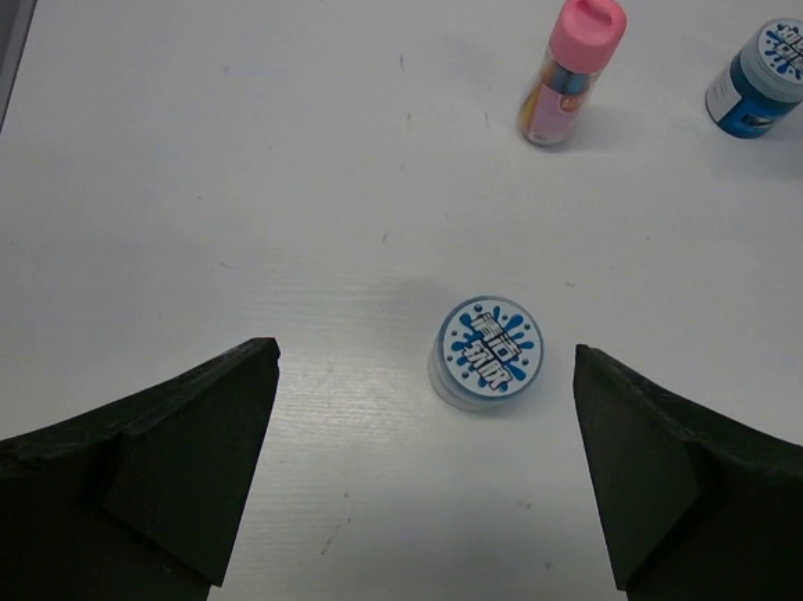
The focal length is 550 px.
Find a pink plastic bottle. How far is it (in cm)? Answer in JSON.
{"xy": [591, 24], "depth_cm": 33.0}
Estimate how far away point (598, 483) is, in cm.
12.3
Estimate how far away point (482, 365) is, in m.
0.319
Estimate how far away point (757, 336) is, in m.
0.414
